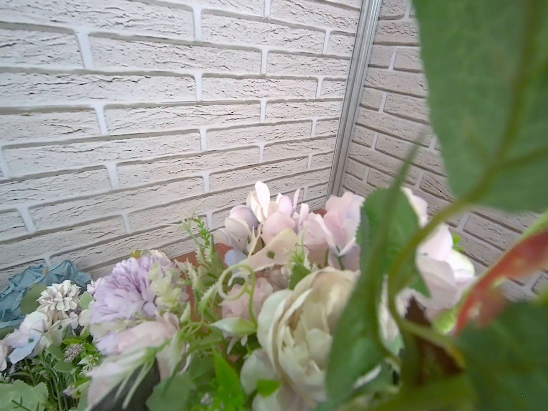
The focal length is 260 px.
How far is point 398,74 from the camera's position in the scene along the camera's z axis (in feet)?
2.053

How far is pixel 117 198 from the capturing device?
1.638ft

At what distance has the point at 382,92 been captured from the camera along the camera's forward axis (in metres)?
0.667

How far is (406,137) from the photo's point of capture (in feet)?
2.098

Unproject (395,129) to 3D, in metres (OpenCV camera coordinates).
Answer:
(0.308, -0.180, 0.659)

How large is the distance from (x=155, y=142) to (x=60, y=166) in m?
0.152

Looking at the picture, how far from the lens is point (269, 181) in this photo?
703 millimetres

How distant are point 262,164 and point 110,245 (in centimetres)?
37.5

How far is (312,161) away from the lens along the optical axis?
0.769m

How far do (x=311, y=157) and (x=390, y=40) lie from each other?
31.9 cm

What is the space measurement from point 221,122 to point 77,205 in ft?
1.000

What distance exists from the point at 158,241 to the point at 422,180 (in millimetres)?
636

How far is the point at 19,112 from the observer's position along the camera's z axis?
0.379 meters

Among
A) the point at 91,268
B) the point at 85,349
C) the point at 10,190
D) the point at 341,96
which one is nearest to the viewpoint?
the point at 85,349

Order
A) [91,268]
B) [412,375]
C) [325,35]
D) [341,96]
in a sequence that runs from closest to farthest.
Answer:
[412,375] → [91,268] → [325,35] → [341,96]

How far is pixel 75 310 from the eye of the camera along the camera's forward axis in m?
0.326

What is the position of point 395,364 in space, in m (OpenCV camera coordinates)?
(0.033, 0.041, 0.068)

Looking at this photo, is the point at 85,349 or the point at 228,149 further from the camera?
the point at 228,149

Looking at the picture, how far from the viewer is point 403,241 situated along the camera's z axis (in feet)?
0.244

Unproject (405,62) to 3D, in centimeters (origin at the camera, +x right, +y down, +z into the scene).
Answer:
(30.5, -30.7, 60.5)

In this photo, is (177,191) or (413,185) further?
(413,185)

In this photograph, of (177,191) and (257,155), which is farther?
(257,155)

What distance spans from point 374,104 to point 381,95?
0.027m
